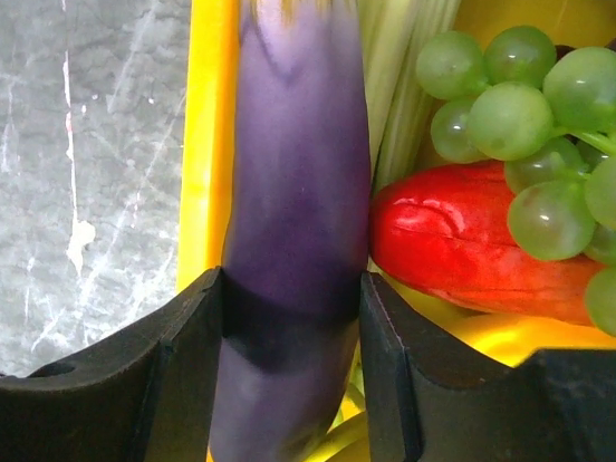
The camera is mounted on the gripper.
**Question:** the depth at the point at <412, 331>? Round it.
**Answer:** Approximately 9 centimeters

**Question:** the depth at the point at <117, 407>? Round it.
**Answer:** Approximately 7 centimeters

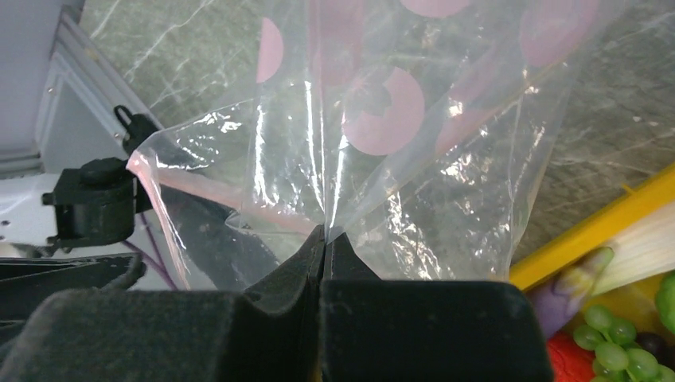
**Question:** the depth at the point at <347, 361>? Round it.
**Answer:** Approximately 3 centimeters

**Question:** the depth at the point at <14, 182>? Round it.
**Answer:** Approximately 33 centimeters

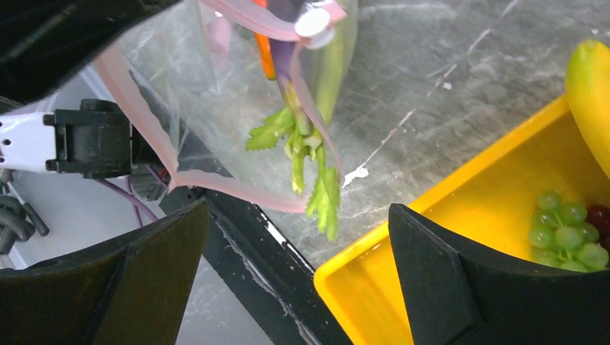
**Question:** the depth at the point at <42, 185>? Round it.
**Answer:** Approximately 60 centimeters

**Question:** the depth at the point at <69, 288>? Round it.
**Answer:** Approximately 6 centimeters

